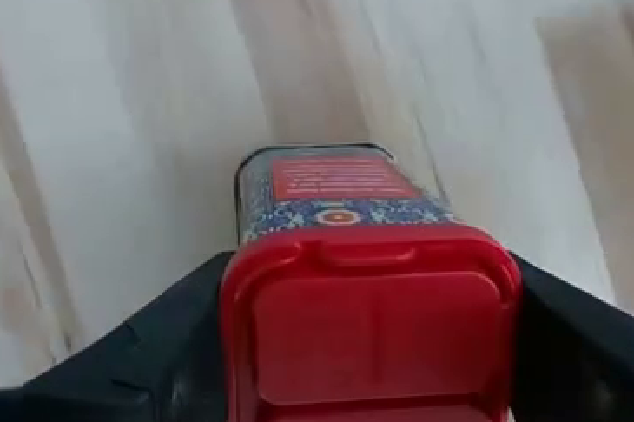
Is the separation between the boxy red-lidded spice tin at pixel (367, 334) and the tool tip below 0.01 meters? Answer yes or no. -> No.
